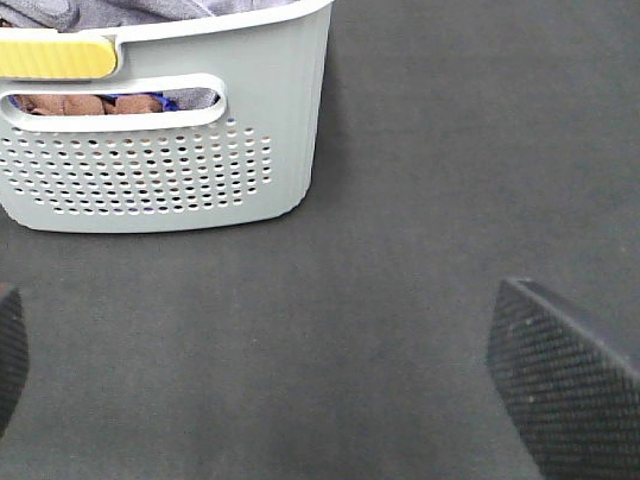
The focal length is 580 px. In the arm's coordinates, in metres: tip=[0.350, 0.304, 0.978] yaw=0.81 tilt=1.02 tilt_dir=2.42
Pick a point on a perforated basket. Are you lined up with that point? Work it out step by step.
Perforated basket: at (153, 166)
Going straight down, the gripper lands: below the image
Offset right in the image ≈ -0.069 m
Offset up in the image ≈ 0.174 m
Image right, in the arm's axes = (cos(yaw), sin(yaw)) = (cos(0.81), sin(0.81)) = (0.689, 0.724)
Image up, in the arm's axes = (-sin(yaw), cos(yaw)) = (-0.724, 0.689)
Move = offset right × image right + offset up × image up = -0.069 × (0.689, 0.724) + 0.174 × (-0.724, 0.689) = (-0.174, 0.070) m
Target = tip + move = (0.350, 0.304) + (-0.174, 0.070) = (0.176, 0.374) m
Length of the move = √((-0.174)² + 0.070²) = 0.188 m
Lined up (within 0.02 m)? 0.188 ≥ 0.02, so no
